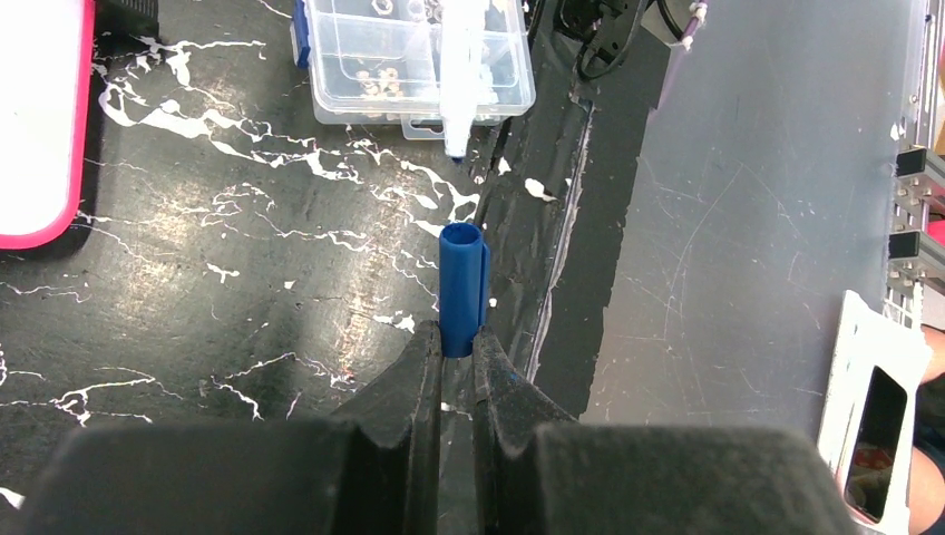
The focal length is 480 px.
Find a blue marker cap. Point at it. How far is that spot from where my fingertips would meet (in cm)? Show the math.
Where the fingertips would meet: at (456, 329), depth ~ 14.9 cm
Blue marker cap: at (464, 253), depth ~ 11.9 cm
Ahead = object depth - fingertip depth = 11.9 - 14.9 = -3.0 cm
Right of the fingertips ~ 0.2 cm
Down from the fingertips ~ -2.2 cm
Straight-line distance = sqrt(ahead**2 + right**2 + down**2) = sqrt((-3.0)**2 + 0.2**2 + (-2.2)**2) = 3.7 cm
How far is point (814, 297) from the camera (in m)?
0.489
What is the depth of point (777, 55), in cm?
49.5
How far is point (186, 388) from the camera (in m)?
0.247
